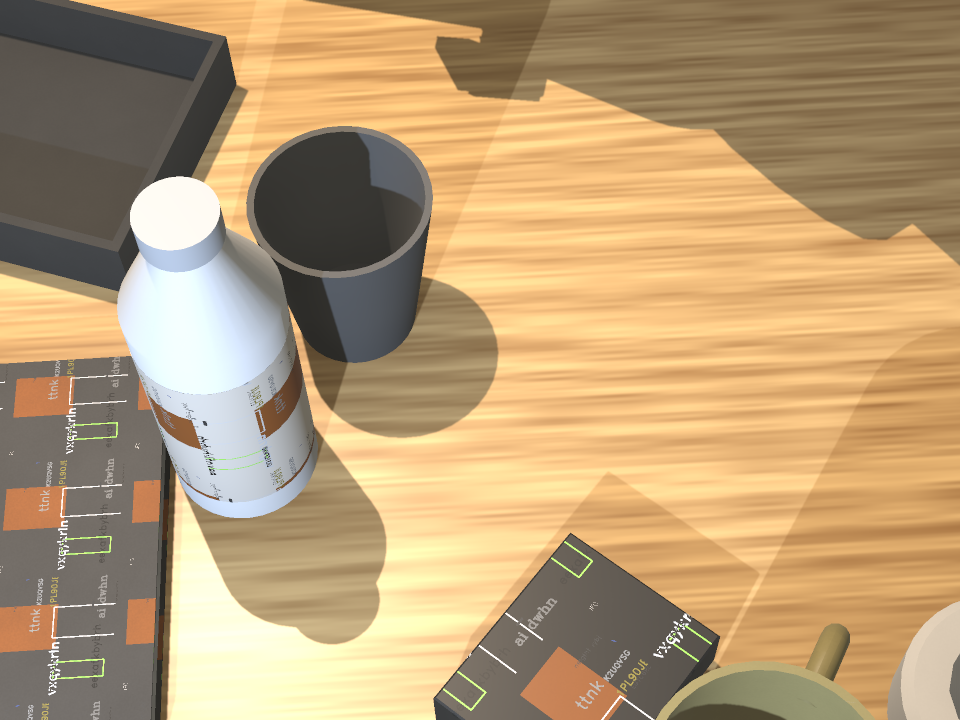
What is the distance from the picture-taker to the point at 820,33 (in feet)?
2.716

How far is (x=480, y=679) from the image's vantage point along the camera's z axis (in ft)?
2.094

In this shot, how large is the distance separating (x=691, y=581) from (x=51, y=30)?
1.322 feet

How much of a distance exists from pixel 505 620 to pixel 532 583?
0.060 ft

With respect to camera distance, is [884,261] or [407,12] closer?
[884,261]

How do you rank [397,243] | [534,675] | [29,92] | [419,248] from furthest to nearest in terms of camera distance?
[29,92] → [397,243] → [419,248] → [534,675]

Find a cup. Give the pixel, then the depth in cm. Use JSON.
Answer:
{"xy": [345, 226], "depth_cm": 74.2}

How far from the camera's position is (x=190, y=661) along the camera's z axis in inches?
26.44

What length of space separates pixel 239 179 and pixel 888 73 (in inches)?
12.22

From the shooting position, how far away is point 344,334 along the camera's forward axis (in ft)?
2.335

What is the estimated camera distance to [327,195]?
28.53 inches

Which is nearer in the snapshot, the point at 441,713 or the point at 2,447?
the point at 441,713

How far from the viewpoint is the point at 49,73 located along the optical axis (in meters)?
0.821

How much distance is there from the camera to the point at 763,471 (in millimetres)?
709

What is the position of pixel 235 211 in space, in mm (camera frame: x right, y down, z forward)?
(-111, -68, 781)

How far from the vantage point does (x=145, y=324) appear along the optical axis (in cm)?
59.5

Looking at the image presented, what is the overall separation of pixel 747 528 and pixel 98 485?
263 millimetres

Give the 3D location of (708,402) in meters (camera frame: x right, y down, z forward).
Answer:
(0.097, 0.018, 0.726)
